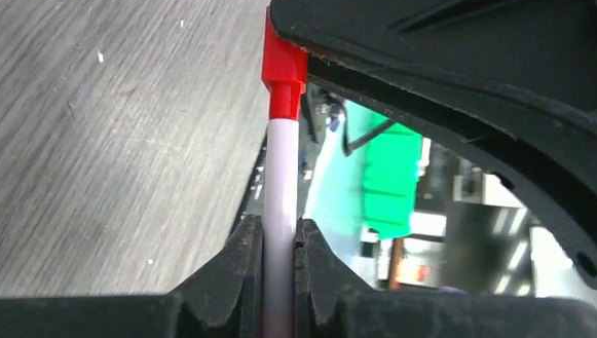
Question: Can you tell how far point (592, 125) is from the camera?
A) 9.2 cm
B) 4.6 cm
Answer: A

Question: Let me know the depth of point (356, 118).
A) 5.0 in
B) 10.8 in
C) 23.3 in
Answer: C

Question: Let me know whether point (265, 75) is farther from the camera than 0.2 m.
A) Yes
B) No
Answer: B

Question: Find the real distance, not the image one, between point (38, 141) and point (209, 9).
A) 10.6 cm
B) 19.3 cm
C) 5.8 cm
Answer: A

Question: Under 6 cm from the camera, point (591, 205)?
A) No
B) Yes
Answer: A

